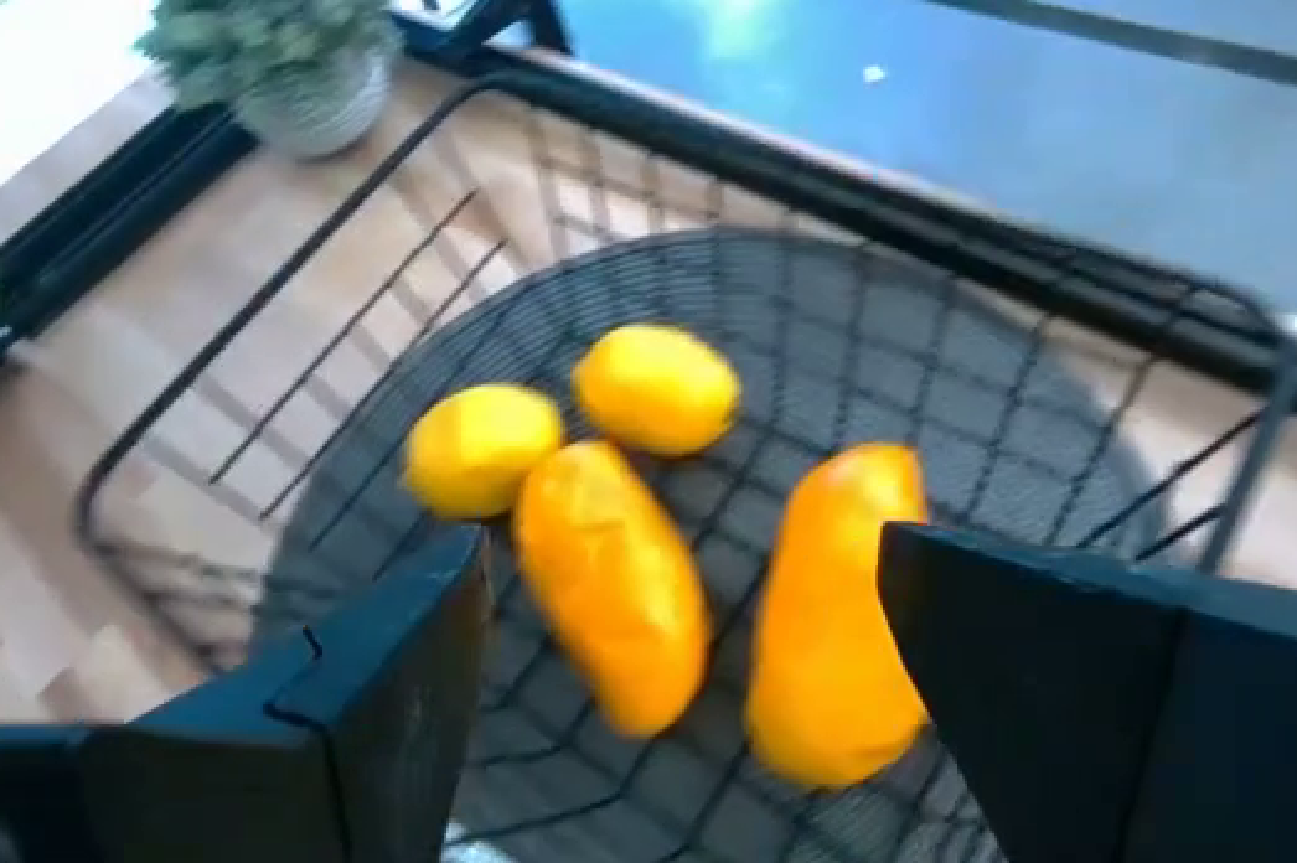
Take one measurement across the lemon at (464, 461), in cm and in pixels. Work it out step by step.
Actual span ≈ 6.4 cm
Edges: (427, 507), (525, 389)
Span in the image = √((525 - 427)² + (507 - 389)²) = 153 px
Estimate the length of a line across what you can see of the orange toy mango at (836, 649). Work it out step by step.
Actual span ≈ 10.7 cm
Edges: (836, 455), (836, 787)
Span in the image = 787 - 455 = 332 px
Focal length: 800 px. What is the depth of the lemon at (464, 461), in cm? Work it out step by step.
Distance = focal length · actual span / span in the image = 800 · 6.4 / 153 = 33.5 cm
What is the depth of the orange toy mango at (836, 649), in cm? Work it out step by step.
Distance = focal length · actual span / span in the image = 800 · 10.7 / 332 = 25.8 cm
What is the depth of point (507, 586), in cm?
34.1
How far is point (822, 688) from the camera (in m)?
0.243
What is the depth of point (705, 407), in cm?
31.8
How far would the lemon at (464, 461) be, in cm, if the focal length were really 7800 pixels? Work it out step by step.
Distance = focal length · actual span / span in the image = 7800 · 6.4 / 153 = 326.3 cm
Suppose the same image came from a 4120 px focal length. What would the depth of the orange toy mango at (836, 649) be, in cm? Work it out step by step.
Distance = focal length · actual span / span in the image = 4120 · 10.7 / 332 = 132.8 cm
